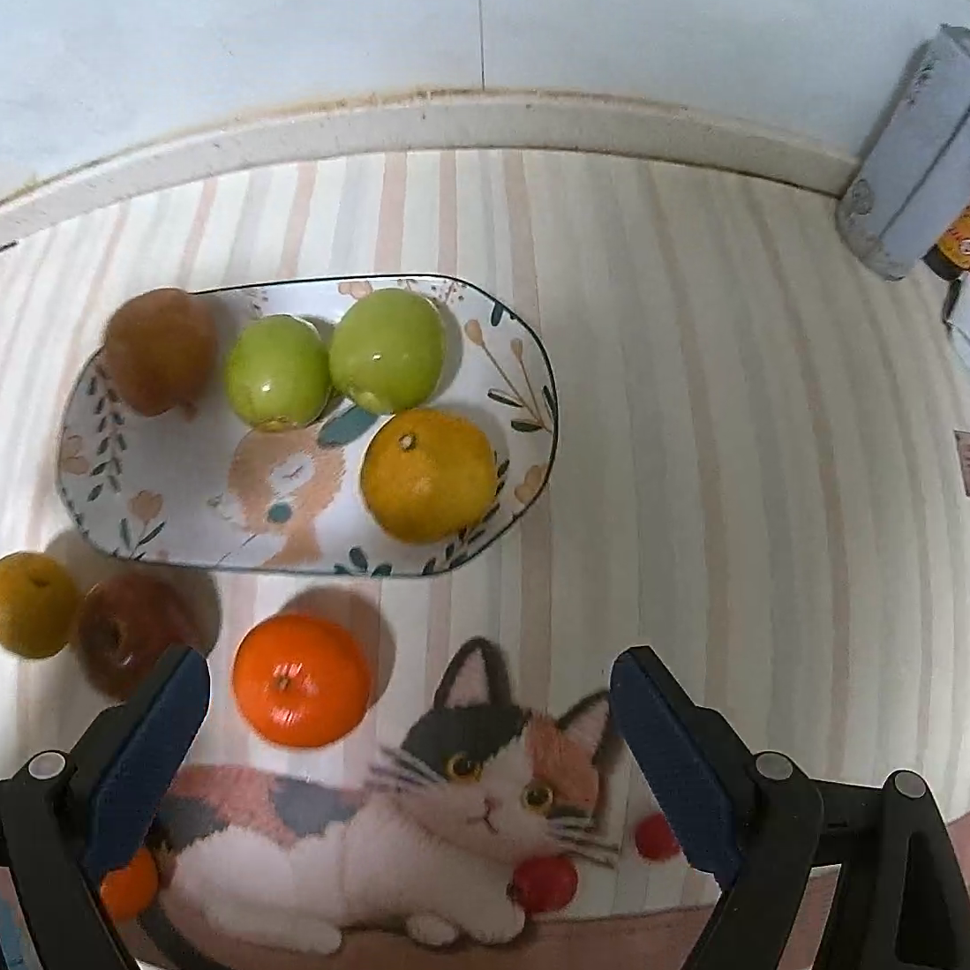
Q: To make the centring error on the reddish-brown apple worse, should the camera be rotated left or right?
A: right
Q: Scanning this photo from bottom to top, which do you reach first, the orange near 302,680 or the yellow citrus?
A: the orange
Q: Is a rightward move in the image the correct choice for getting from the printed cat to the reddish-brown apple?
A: no
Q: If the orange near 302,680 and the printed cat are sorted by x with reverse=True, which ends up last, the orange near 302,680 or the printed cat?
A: the orange
